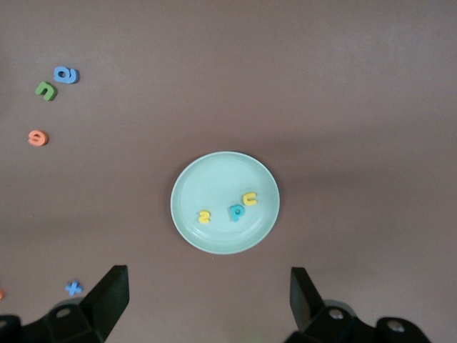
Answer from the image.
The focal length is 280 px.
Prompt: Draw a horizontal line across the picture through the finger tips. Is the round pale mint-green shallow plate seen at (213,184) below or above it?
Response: Above

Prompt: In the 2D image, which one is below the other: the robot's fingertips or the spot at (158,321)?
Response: The spot at (158,321)

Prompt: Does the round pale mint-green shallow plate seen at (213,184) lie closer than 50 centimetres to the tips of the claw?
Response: Yep

